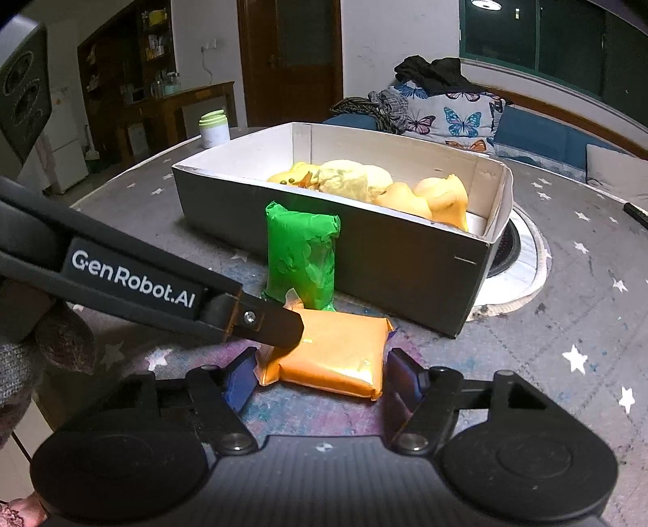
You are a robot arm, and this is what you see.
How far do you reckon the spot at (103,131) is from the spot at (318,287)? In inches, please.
182.8 in
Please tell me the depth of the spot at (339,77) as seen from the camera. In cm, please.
175.0 cm
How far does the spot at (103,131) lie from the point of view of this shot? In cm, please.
297.0 cm
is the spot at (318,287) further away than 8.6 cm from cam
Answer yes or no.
yes
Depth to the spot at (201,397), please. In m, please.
0.073 m
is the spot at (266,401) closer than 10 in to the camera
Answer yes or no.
yes
